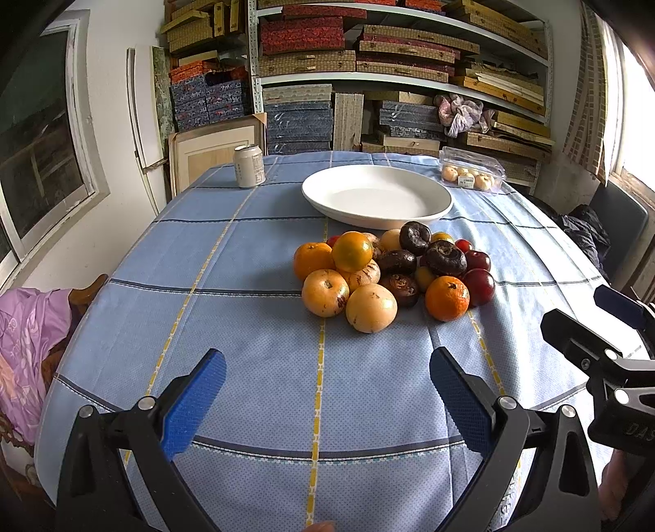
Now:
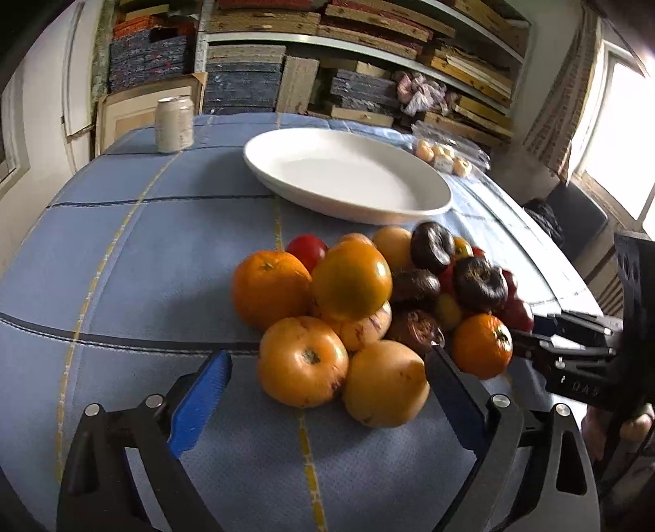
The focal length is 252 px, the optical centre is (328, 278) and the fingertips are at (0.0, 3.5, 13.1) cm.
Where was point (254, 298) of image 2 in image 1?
[305, 266]
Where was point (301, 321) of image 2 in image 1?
[326, 270]
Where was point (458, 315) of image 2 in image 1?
[429, 278]
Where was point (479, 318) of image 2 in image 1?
[441, 278]
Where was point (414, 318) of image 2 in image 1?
[396, 277]
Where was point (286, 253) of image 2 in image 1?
[323, 243]
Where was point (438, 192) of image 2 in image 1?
[442, 203]
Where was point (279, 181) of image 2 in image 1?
[324, 206]
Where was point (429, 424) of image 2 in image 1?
[402, 342]
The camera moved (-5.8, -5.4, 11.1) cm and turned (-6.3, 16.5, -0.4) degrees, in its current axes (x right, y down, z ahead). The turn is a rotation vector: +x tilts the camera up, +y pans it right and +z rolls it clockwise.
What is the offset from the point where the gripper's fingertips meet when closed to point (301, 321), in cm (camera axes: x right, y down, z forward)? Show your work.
Match in image 1: (326, 270)
Lens distortion: small
With the camera's turn undone = (326, 270) rotated by (6.3, -16.5, 0.4) degrees = (251, 241)
Parallax in y = 241 − 321 = -80 px
Pixels from centre = 241 − 278 = -37 px
Depth = (focal length × move down − pixels from centre × move ahead) ÷ parallax = (252 × (-5.4) − (-37) × 11.1) ÷ (-80) = (-1360.8 − (-410.7)) ÷ (-80) = -950.1 ÷ (-80) = 11.9 cm
Right of the camera = (x − centre x) × depth ÷ focal length = (301 − 328) × 11.9 ÷ 252 = -1.3 cm
Down from the camera = (y − centre y) × depth ÷ focal length = (321 − 278) × 11.9 ÷ 252 = 2.0 cm
From the fingertips = (right, down, depth) − fingertips = (-1.3, 2.0, 11.9) − (0.0, 3.5, 13.1) = (-1.3, -1.5, -1.2) cm
Is that point where the fingertips would close? maybe
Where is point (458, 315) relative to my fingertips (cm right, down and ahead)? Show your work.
Match in image 1: (429, 278)
Lens distortion: large, but it mostly cancels out here
With the camera's turn undone = (429, 278) rotated by (6.3, -16.5, 0.4) degrees = (352, 251)
Parallax in x = 352 − 458 = -106 px
Pixels from centre = 352 − 328 = 24 px
Depth = (focal length × move right − pixels from centre × move ahead) ÷ parallax = (252 × (-5.8) − 24 × 11.1) ÷ (-106) = (-1461.6 − 266.4) ÷ (-106) = -1728 ÷ (-106) = 16.3 cm
Right of the camera ≈ 9.3 cm
Down from the camera ≈ 2.7 cm
From the fingertips = (right, down, depth) − fingertips = (9.3, 2.7, 16.3) − (0.0, 3.5, 13.1) = (9.3, -0.8, 3.2) cm
Is that point where the fingertips would close? no
